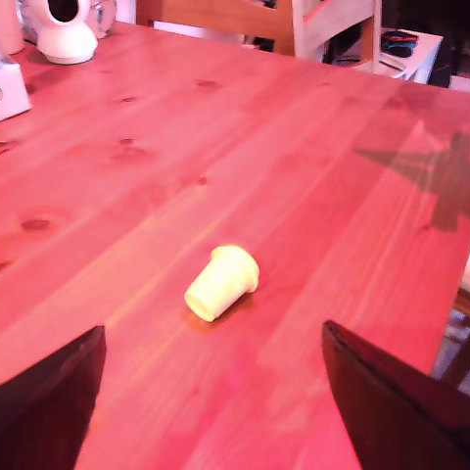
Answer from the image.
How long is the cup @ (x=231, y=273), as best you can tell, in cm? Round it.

5 centimeters

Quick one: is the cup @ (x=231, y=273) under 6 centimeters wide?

yes

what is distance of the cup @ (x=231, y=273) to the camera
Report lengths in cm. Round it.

27 centimeters

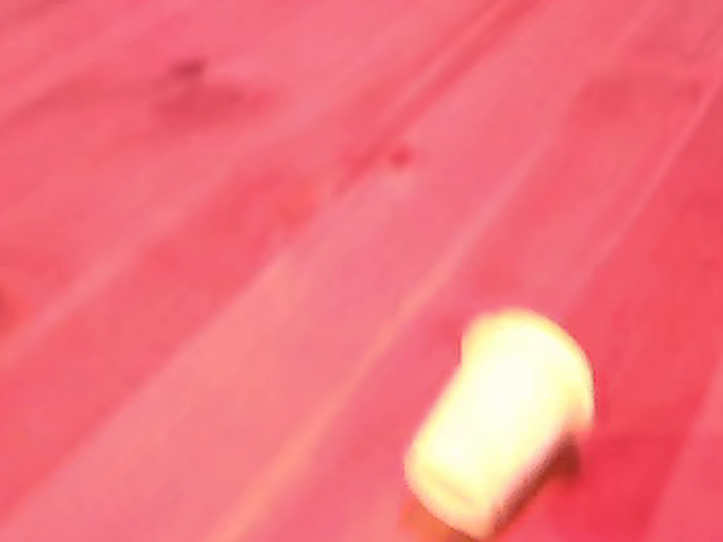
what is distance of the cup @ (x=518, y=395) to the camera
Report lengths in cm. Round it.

21 centimeters

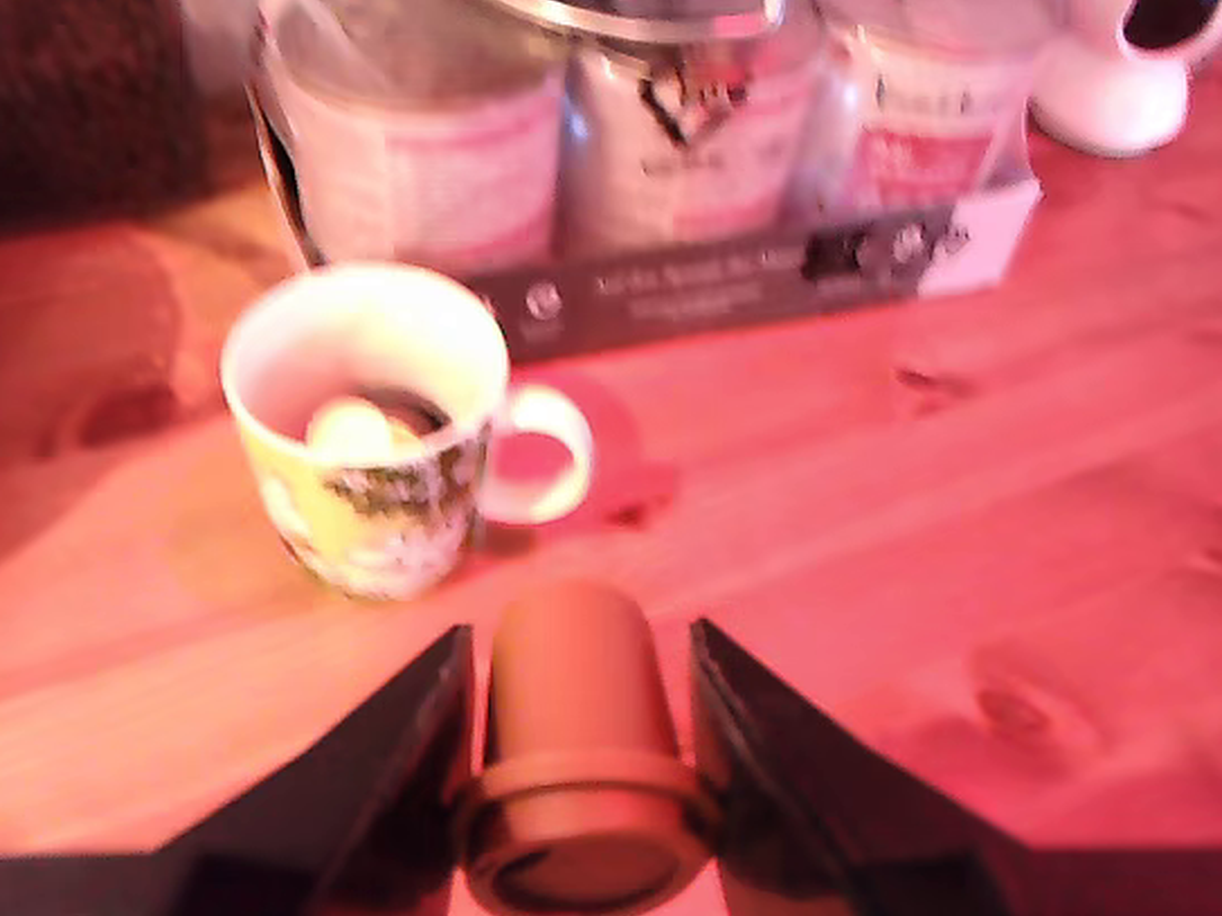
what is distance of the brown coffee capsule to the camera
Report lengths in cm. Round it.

9 centimeters

